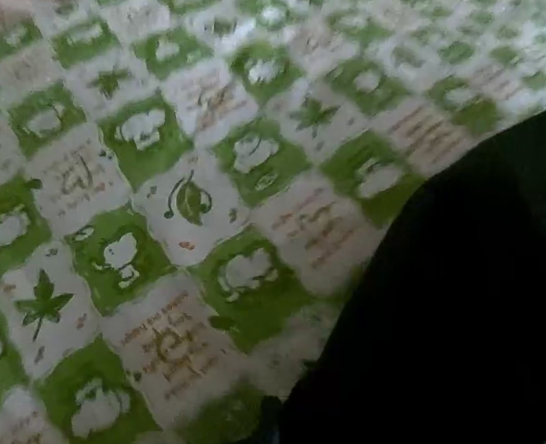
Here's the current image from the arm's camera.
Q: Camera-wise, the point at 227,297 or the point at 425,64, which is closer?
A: Looks like the point at 227,297.
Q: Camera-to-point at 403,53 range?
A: About 22.7 centimetres from the camera.
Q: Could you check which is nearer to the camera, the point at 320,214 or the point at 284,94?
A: The point at 320,214 is in front.
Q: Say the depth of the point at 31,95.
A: 18.8 centimetres from the camera.
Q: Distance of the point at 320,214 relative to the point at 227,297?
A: Estimated: 5.4 centimetres.
